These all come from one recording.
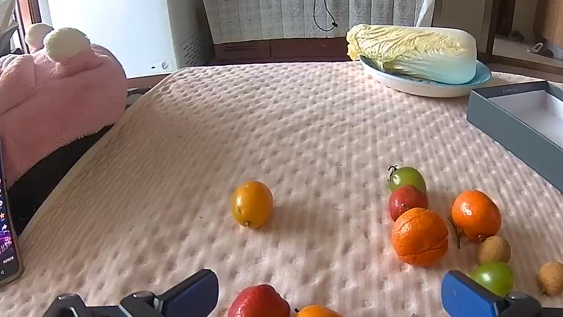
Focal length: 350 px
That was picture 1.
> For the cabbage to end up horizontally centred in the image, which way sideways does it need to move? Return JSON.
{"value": "left"}
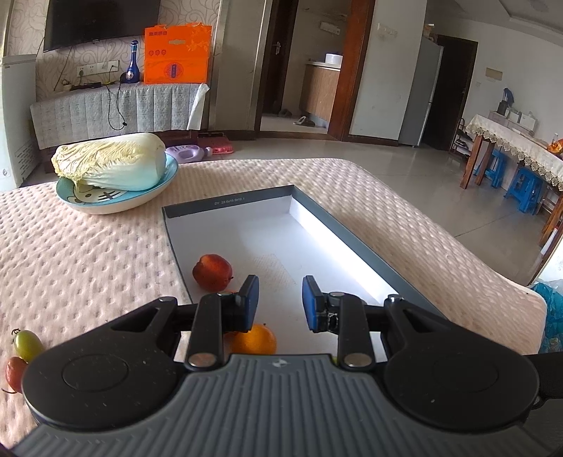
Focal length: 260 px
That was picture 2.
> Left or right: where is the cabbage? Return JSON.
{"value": "left"}
